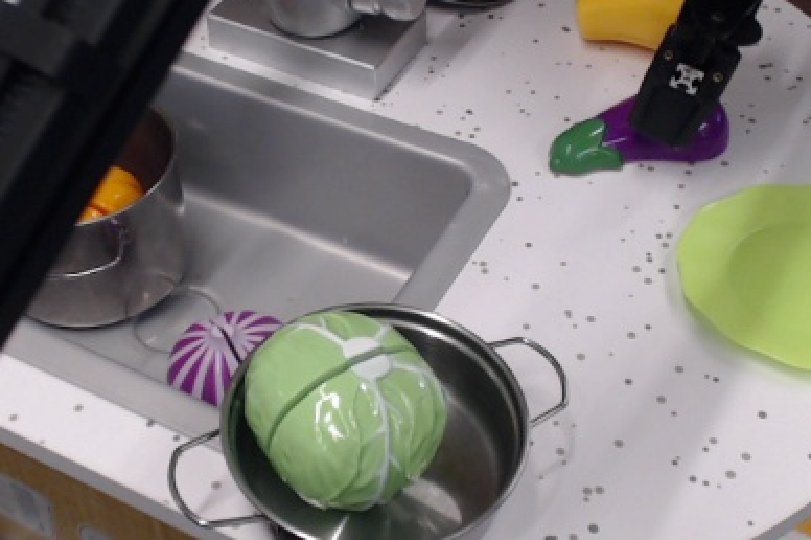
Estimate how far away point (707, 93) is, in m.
0.483
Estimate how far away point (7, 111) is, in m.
0.201
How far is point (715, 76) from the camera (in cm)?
47.8
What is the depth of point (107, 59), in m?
0.203
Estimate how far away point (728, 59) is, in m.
0.473
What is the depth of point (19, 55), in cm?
20.4
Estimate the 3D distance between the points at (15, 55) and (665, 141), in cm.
35.6
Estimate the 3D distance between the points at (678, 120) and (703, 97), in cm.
2.2
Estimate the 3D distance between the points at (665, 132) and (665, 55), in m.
0.040
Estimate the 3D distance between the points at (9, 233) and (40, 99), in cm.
2.2
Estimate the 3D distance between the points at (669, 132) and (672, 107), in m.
0.011
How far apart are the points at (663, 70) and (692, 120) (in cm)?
2.5
